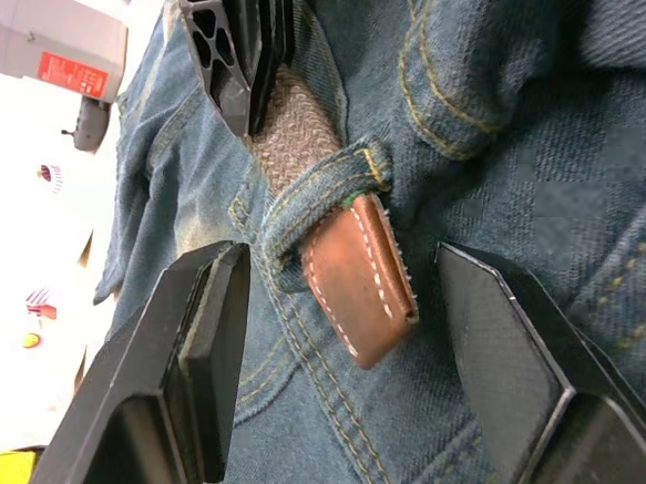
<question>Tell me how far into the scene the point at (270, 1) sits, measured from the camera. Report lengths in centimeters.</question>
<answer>approximately 13.1 cm</answer>
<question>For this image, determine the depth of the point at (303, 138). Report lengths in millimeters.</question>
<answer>approximately 132 mm</answer>
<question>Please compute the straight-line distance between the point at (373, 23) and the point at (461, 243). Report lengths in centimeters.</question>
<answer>approximately 7.4 cm</answer>
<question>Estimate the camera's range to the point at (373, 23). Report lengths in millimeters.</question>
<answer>approximately 130 mm</answer>
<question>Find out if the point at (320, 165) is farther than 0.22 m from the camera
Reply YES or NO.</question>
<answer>NO</answer>
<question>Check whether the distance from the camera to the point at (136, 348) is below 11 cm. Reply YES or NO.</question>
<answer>YES</answer>
